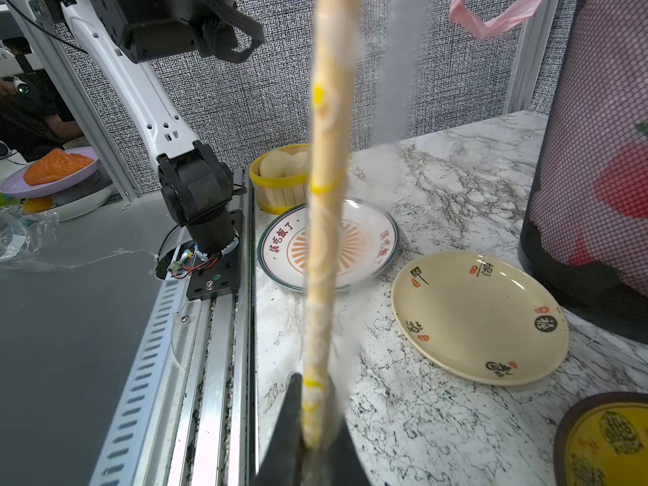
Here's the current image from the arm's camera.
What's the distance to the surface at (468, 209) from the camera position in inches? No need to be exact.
Roughly 17 inches.
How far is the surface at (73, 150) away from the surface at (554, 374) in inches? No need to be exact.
Roughly 39 inches.
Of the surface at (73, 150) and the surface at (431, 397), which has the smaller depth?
The surface at (431, 397).
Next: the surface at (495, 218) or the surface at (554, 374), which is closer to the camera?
The surface at (554, 374).
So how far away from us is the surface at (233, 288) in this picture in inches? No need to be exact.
Roughly 14 inches.
